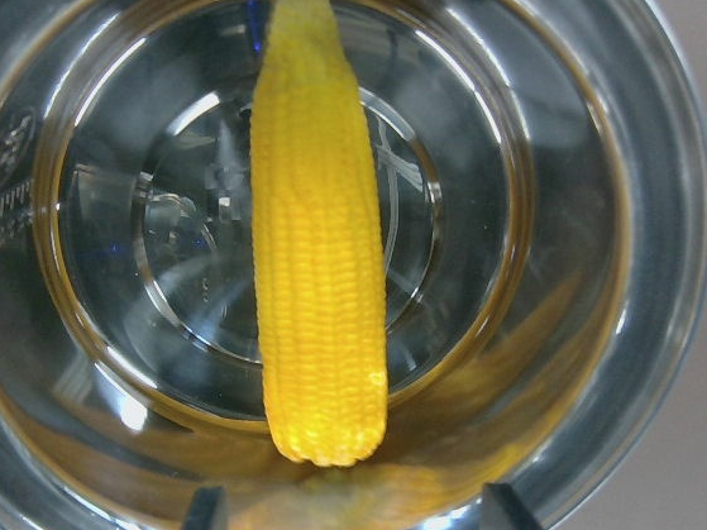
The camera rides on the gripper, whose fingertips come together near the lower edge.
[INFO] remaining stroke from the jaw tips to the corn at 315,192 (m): 0.041
